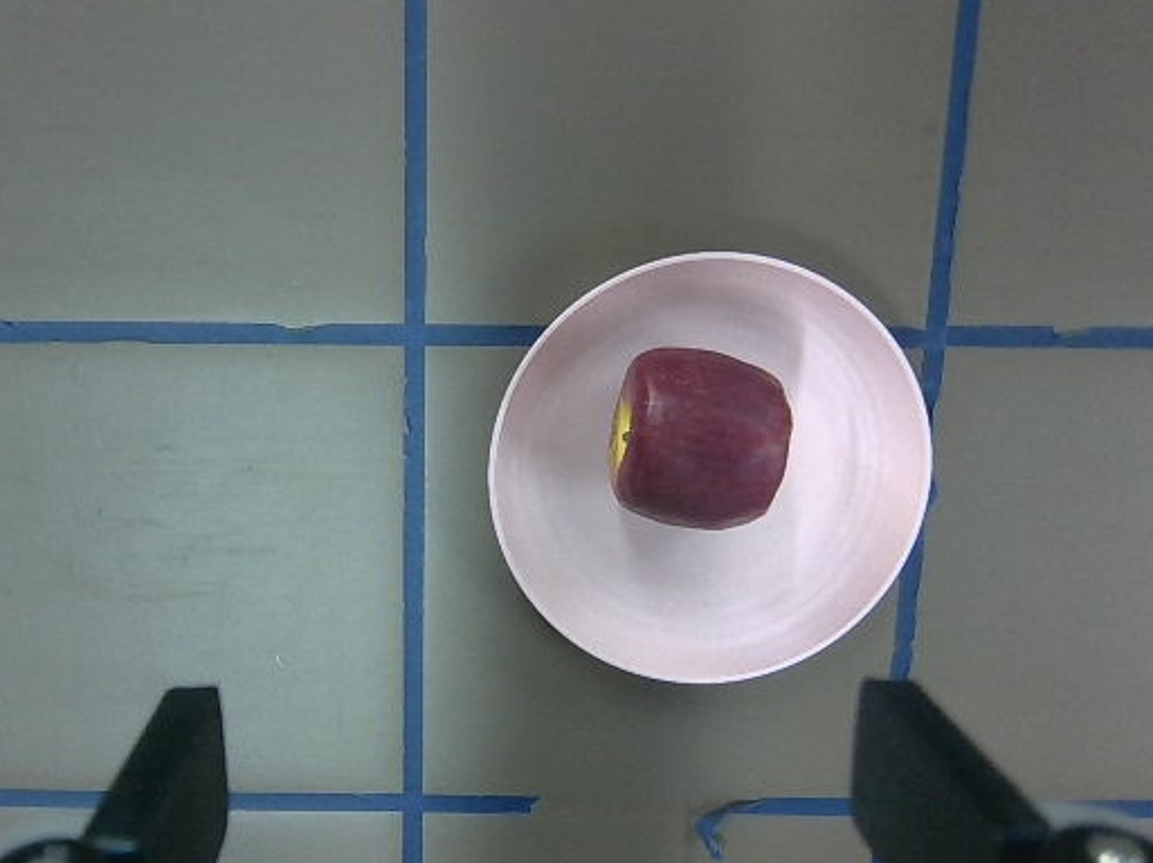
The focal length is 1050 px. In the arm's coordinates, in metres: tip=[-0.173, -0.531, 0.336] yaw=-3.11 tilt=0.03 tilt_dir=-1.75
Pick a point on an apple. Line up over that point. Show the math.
Apple: pixel (700, 419)
Going straight down, the gripper lands at: (499, 416)
Offset right in the picture ~ 0.078 m
Offset up in the picture ~ 0.006 m
Picture right, in the arm's axes = (cos(yaw), sin(yaw)) = (cos(-3.11), sin(-3.11)) = (-1.000, -0.032)
Picture up, in the arm's axes = (-sin(yaw), cos(yaw)) = (0.032, -1.000)
Move = offset right * picture right + offset up * picture up = 0.078 * (-1.000, -0.032) + 0.006 * (0.032, -1.000) = (-0.078, -0.008) m
Goal = tip + move = (-0.173, -0.531) + (-0.078, -0.008) = (-0.251, -0.539) m
Distance to move = sqrt((-0.078)**2 + (-0.008)**2) = 0.078 m
Lined up already (within 0.02 m)? 0.078 >= 0.02, so no
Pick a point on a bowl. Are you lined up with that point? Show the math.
Bowl: pixel (664, 603)
Going straight down, the gripper lands at: (499, 416)
Offset right in the picture ~ 0.079 m
Offset up in the picture ~ -0.096 m
Picture right, in the arm's axes = (cos(yaw), sin(yaw)) = (cos(-3.11), sin(-3.11)) = (-1.000, -0.032)
Picture up, in the arm's axes = (-sin(yaw), cos(yaw)) = (0.032, -1.000)
Move = offset right * picture right + offset up * picture up = 0.079 * (-1.000, -0.032) + (-0.096) * (0.032, -1.000) = (-0.082, 0.093) m
Goal = tip + move = (-0.173, -0.531) + (-0.082, 0.093) = (-0.255, -0.438) m
Distance to move = sqrt((-0.082)**2 + 0.093**2) = 0.124 m
Lined up (within 0.02 m)? 0.124 >= 0.02, so no
